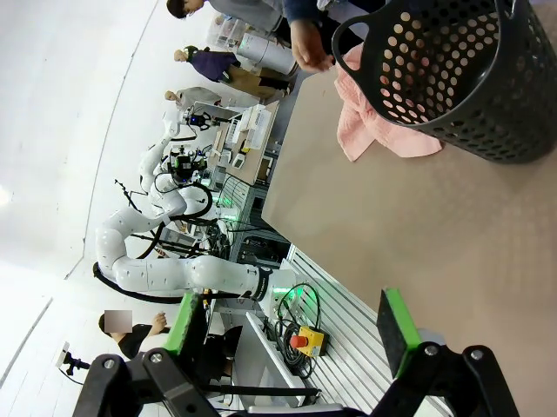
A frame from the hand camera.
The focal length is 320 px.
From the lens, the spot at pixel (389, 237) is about 0.57 m away.
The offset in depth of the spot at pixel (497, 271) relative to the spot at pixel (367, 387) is -0.33 m.
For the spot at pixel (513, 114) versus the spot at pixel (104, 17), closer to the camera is the spot at pixel (513, 114).
